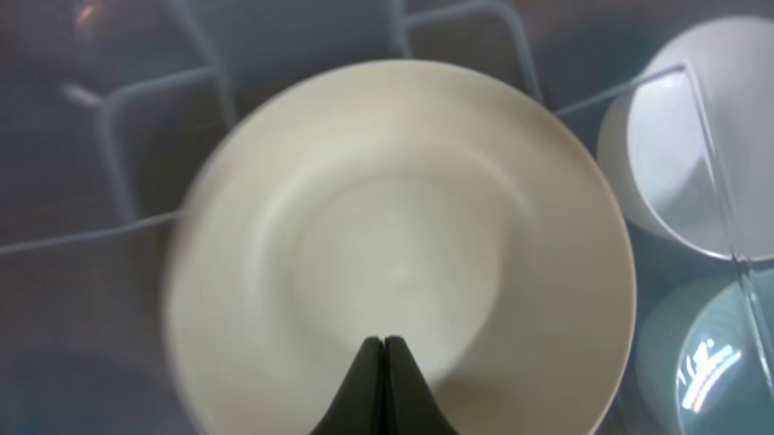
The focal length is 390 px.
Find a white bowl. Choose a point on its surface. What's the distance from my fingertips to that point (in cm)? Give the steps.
Where the fingertips would meet: pixel (385, 357), depth ≈ 9.5 cm
White bowl: pixel (402, 210), depth ≈ 21.0 cm
Ahead = object depth − fingertip depth = 21.0 − 9.5 = 11.5 cm
Right of the fingertips ≈ 0.8 cm
Down from the fingertips ≈ -3.8 cm
Straight-line distance = √(ahead² + right² + down²) = √(11.5² + 0.8² + (-3.8)²) = 12.1 cm
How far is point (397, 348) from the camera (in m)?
0.085
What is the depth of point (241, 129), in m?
0.172
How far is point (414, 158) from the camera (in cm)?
20.8
